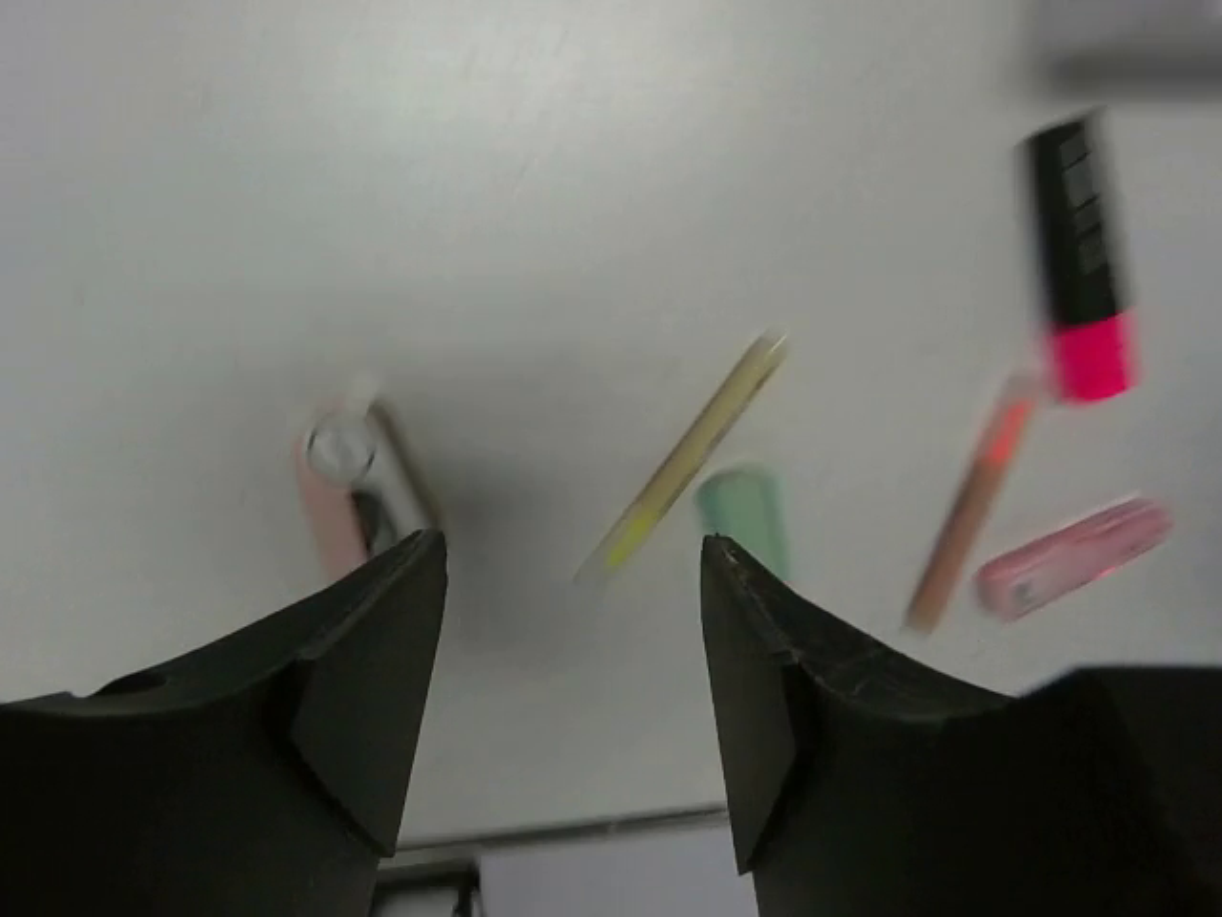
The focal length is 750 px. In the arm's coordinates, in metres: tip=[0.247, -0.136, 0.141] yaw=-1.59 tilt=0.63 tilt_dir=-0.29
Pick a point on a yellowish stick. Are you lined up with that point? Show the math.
Yellowish stick: pixel (688, 459)
Spot straight below the gripper: (517, 412)
Offset right in the image ≈ 0.062 m
Offset up in the image ≈ -0.019 m
Image right, in the arm's axes = (cos(yaw), sin(yaw)) = (cos(-1.59), sin(-1.59)) = (-0.019, -1.000)
Image up, in the arm's axes = (-sin(yaw), cos(yaw)) = (1.000, -0.019)
Move = offset right × image right + offset up × image up = 0.062 × (-0.019, -1.000) + (-0.019) × (1.000, -0.019) = (-0.020, -0.062) m
Target = tip + move = (0.247, -0.136) + (-0.020, -0.062) = (0.227, -0.198) m
Length of the move = √((-0.020)² + (-0.062)²) = 0.065 m
Lined up (within 0.02 m)? 0.065 ≥ 0.02, so no
